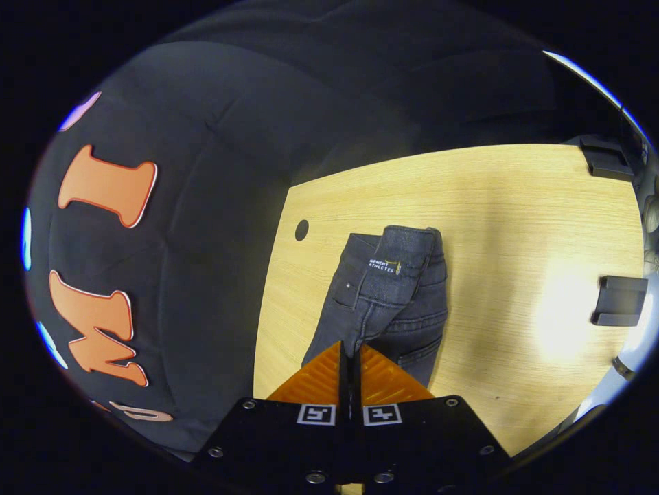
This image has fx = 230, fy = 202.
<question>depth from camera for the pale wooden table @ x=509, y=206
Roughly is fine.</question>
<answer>20 centimetres</answer>
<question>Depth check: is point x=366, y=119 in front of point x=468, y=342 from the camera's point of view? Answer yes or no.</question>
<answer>no</answer>
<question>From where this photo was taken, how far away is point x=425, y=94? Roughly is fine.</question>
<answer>48 centimetres</answer>
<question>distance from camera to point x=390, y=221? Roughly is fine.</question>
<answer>33 centimetres</answer>
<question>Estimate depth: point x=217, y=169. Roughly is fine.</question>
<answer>46 centimetres</answer>
